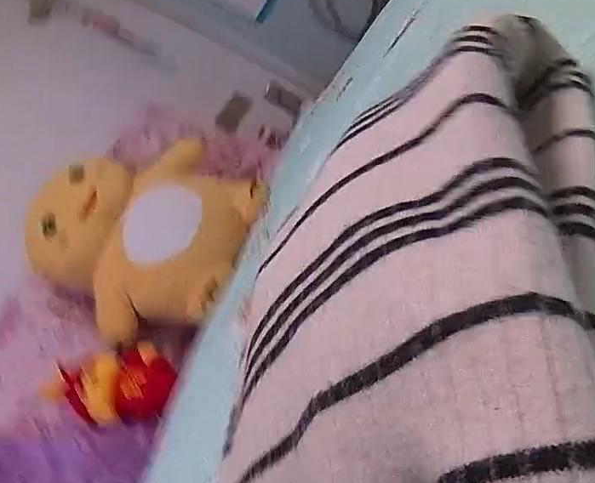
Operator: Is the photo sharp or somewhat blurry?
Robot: Somewhat blurry
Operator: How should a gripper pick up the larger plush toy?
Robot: Grip it gently but firmly around its soft body, and avoid pulling on its face.
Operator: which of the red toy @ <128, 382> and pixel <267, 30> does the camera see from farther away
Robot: The farther one is pixel <267, 30>.
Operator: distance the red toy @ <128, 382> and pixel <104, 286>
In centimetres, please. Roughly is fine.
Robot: I get 26 centimetres.
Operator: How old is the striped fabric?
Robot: Can't tell from the photo
